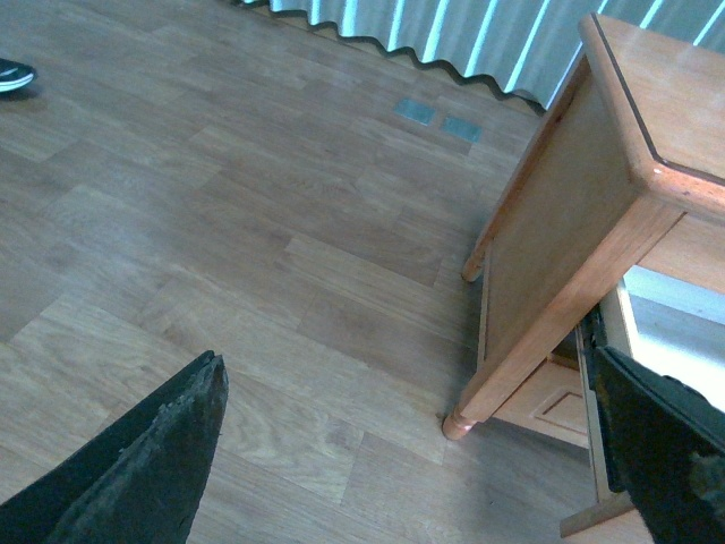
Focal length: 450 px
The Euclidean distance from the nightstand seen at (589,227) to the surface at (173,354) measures 23.7 inches.
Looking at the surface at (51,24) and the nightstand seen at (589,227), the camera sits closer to the nightstand seen at (589,227).
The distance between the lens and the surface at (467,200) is 46.7 inches.
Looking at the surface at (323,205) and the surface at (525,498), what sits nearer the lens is the surface at (525,498).
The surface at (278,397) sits 27.2 inches from the camera.
